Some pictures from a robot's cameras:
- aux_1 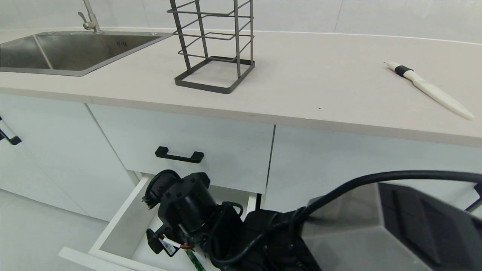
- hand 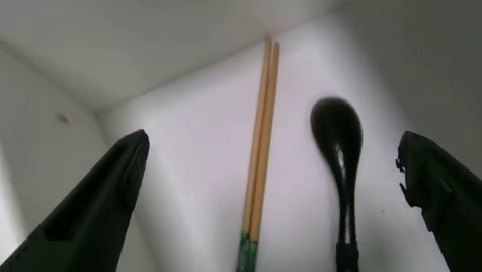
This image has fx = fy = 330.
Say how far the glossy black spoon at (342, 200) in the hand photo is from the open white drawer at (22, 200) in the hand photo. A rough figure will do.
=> 7 inches
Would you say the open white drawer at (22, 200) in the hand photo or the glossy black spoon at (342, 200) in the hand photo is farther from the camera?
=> The glossy black spoon
